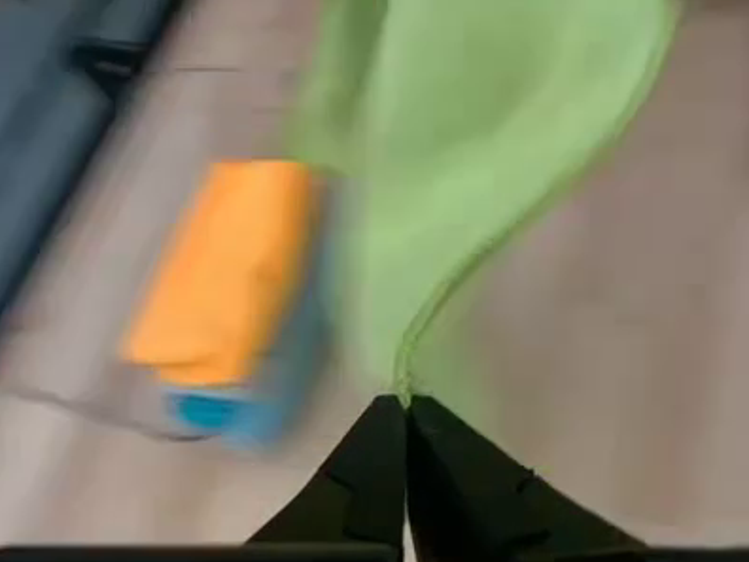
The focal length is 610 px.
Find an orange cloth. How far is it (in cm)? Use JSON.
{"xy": [205, 324], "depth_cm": 37.1}
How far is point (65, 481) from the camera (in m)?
0.454
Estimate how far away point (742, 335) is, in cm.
37.8
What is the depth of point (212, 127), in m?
0.571
